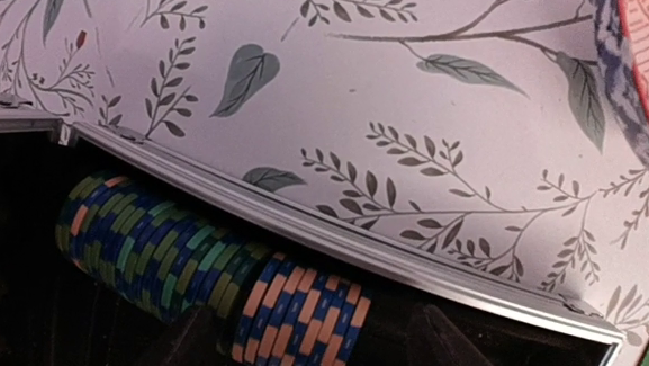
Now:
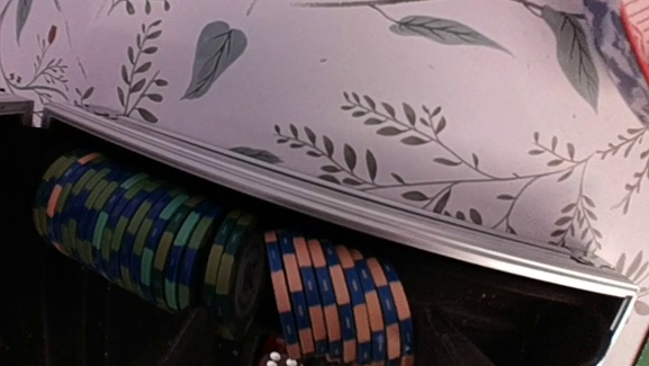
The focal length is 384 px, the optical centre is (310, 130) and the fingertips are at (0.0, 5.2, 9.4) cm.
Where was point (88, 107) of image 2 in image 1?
[115, 128]
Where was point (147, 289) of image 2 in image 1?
[166, 311]
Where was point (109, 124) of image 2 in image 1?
[135, 149]
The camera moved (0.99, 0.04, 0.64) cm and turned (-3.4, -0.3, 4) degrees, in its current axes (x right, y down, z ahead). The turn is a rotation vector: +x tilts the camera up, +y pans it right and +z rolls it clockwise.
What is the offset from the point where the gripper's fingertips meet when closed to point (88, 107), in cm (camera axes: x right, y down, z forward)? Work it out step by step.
Same point in image 1: (115, 128)
Lens distortion: too large to triangulate
Depth ≈ 14.5 cm
Right of the camera ≈ -9.5 cm
Down from the camera ≈ -1.0 cm
Offset = (right, down, depth) - fingertips = (-9.5, -1.0, 14.5) - (0.0, 5.2, 9.4) = (-9.5, -6.2, 5.1) cm
Between the fingers? no
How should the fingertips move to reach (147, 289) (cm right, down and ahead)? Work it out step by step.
Same point in image 1: (166, 311)
Lens distortion: too large to triangulate
Depth ≈ 9.5 cm
Right of the camera ≈ -4.6 cm
Down from the camera ≈ 4.5 cm
Offset = (right, down, depth) - fingertips = (-4.6, 4.5, 9.5) - (0.0, 5.2, 9.4) = (-4.6, -0.7, 0.1) cm
Between the fingers? maybe
